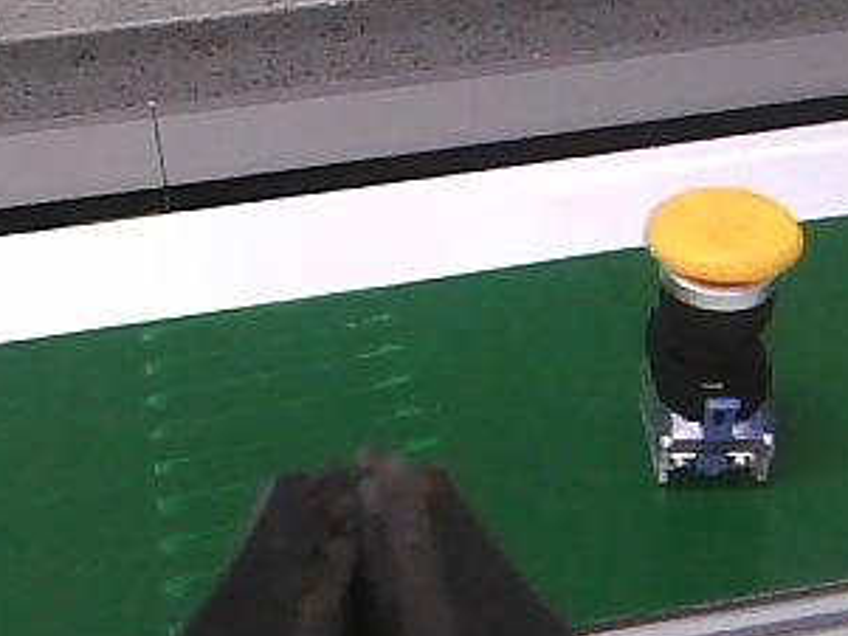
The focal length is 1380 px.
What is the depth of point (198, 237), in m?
0.607
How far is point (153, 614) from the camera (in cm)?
35.0
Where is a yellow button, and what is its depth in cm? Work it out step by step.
Pixel: (731, 237)
Opposite edges: (646, 237), (801, 237)
Size in the image = 801 − 646 = 155 px
Actual size ≈ 3.6 cm
Depth = focal length × actual size ÷ size in the image = 1380 × 3.6 ÷ 155 = 32.1 cm
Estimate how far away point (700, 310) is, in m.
0.340
